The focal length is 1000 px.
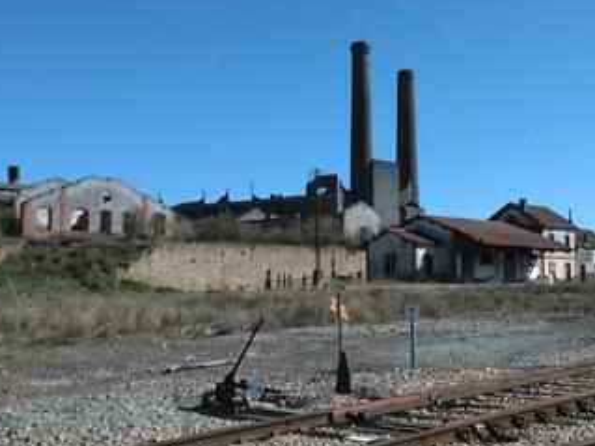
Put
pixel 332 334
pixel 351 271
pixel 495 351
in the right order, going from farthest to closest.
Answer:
pixel 351 271, pixel 332 334, pixel 495 351

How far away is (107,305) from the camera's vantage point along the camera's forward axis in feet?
103

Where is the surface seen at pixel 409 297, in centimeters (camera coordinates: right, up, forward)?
(480, -321, 4303)

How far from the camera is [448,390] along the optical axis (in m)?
14.4

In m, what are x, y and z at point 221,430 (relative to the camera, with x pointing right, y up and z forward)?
(-0.84, -2.28, 10.94)

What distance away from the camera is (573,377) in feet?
57.2

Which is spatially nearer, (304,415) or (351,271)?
(304,415)

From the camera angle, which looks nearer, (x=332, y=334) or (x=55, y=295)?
(x=332, y=334)

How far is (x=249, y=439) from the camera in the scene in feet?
35.8

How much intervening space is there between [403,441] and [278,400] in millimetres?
4419

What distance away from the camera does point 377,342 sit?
83.6 ft

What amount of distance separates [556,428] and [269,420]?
135 inches

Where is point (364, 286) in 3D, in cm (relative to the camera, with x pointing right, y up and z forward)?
(372, -352, 5548)

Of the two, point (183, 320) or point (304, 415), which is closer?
point (304, 415)

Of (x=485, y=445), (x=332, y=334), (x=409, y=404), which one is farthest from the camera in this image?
(x=332, y=334)

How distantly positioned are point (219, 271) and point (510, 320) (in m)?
23.5

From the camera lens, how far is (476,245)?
72470 millimetres

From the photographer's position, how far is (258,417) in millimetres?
12816

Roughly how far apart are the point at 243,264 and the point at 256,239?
8.48 m

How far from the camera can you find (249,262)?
56930mm

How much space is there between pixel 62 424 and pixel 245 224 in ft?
189

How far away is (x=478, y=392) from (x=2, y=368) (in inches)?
387

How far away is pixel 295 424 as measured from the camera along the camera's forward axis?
11568 mm
